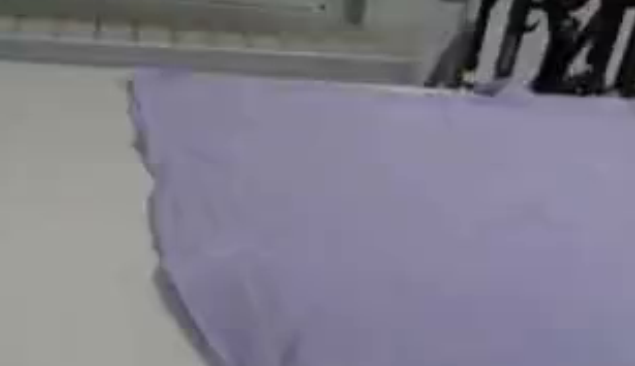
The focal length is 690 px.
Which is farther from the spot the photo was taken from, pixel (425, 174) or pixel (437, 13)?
pixel (437, 13)
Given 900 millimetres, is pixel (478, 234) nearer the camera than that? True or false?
true
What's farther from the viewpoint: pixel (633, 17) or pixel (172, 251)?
pixel (633, 17)
